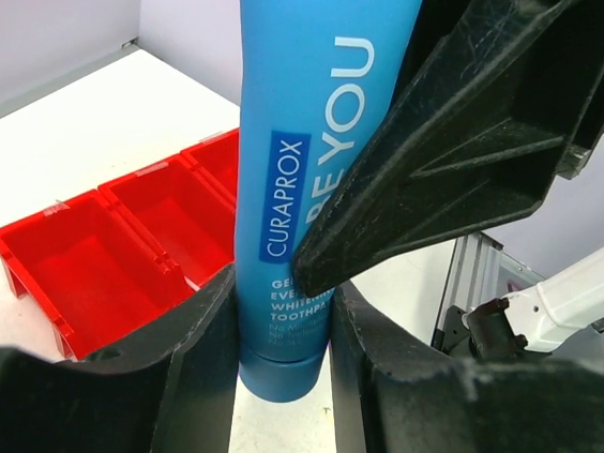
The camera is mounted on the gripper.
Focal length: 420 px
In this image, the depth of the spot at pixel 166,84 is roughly 763 mm.
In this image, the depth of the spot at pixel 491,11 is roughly 86 mm.
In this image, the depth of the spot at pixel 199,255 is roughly 566 mm.
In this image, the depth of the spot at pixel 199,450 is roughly 83 mm.
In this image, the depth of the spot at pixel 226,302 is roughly 109 mm.
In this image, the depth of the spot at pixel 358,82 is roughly 83 mm.
